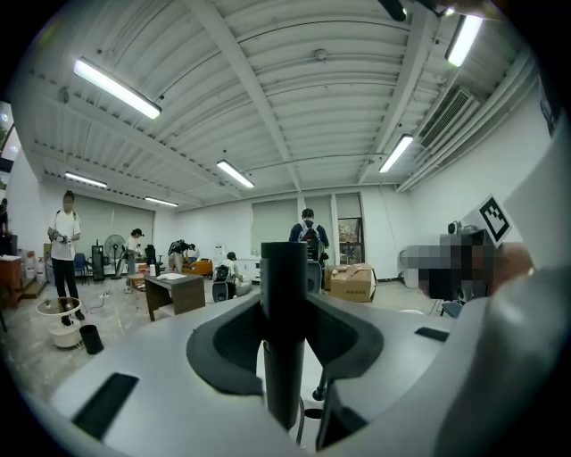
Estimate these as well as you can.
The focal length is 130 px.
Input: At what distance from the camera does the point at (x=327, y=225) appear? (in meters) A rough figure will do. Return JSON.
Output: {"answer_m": 3.8}
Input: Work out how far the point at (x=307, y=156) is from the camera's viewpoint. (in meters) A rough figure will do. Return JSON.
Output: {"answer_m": 2.5}
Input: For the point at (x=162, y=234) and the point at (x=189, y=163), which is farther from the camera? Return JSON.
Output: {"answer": "point at (x=162, y=234)"}
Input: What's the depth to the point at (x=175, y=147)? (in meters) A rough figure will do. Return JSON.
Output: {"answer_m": 1.8}
